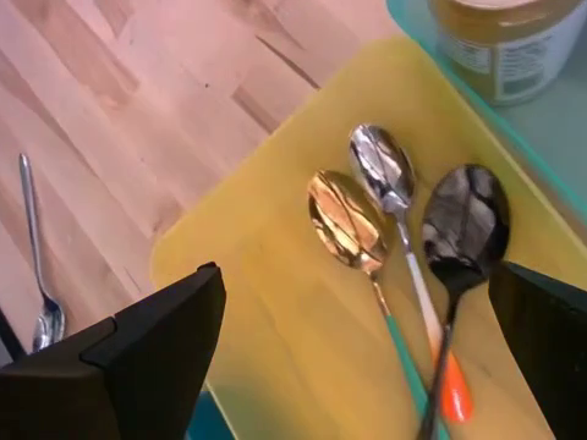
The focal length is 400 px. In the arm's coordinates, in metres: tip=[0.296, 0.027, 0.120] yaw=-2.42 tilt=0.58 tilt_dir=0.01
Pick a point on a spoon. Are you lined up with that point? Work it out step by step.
Spoon: at (467, 209)
Going straight down, the gripper lands at: (442, 256)
Offset right in the image ≈ 0.013 m
Offset up in the image ≈ 0.023 m
Image right, in the arm's axes = (cos(yaw), sin(yaw)) = (cos(-2.42), sin(-2.42)) = (-0.751, -0.661)
Image up, in the arm's axes = (-sin(yaw), cos(yaw)) = (0.661, -0.751)
Move = offset right × image right + offset up × image up = 0.013 × (-0.751, -0.661) + 0.023 × (0.661, -0.751) = (0.005, -0.026) m
New position = tip + move = (0.296, 0.027) + (0.005, -0.026) = (0.301, 0.001) m
Length of the move = √(0.005² + (-0.026)²) = 0.026 m
Lined up (within 0.02 m)? 0.026 ≥ 0.02, so no
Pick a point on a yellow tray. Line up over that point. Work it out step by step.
Yellow tray: at (306, 383)
Going straight down, the gripper lands at: (442, 256)
Offset right in the image ≈ -0.091 m
Offset up in the image ≈ -0.089 m
Image right, in the arm's axes = (cos(yaw), sin(yaw)) = (cos(-2.42), sin(-2.42)) = (-0.751, -0.661)
Image up, in the arm's axes = (-sin(yaw), cos(yaw)) = (0.661, -0.751)
Move = offset right × image right + offset up × image up = -0.091 × (-0.751, -0.661) + (-0.089) × (0.661, -0.751) = (0.010, 0.127) m
New position = tip + move = (0.296, 0.027) + (0.010, 0.127) = (0.306, 0.154) m
Length of the move = √(0.010² + 0.127²) = 0.127 m
Lined up before moving (within 0.02 m)? 0.127 ≥ 0.02, so no
